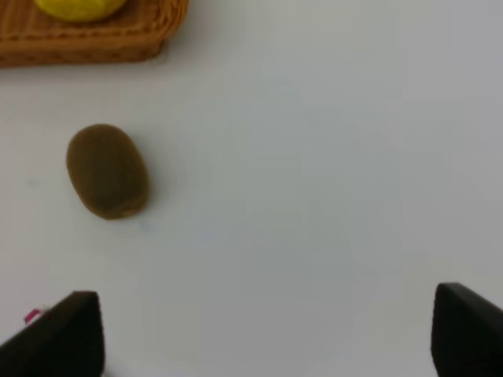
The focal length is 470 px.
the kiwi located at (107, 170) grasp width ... 2.1 in
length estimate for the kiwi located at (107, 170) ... 3.0 in
